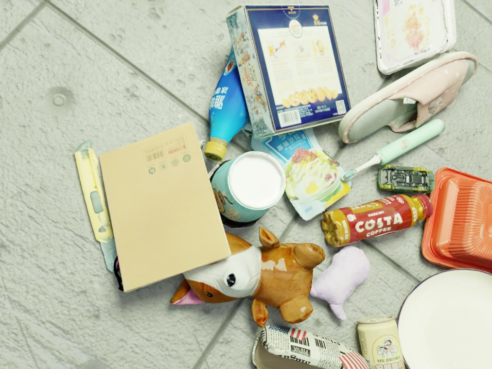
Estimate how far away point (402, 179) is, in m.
0.754
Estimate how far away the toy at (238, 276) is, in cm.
65.3
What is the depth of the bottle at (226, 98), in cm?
71.0
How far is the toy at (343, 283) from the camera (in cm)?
72.0
